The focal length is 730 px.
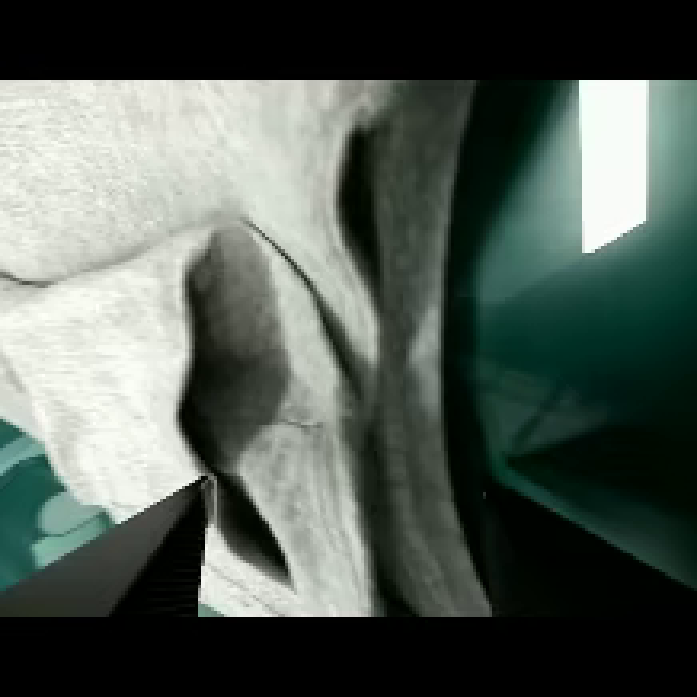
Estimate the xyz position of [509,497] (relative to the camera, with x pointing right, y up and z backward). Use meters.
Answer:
(0.033, -0.030, -0.150)

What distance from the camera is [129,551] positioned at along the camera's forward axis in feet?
0.41

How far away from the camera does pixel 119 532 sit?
13.1 cm

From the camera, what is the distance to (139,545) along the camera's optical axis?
0.413ft

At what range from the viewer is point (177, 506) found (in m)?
0.14

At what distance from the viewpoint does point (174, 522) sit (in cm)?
13.8

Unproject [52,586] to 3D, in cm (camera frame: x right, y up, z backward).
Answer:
(-4.6, -3.7, -10.9)

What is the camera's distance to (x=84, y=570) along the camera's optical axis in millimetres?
115

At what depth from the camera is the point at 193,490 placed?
155 mm

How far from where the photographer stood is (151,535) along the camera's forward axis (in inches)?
5.14

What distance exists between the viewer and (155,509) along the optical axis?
0.14 metres
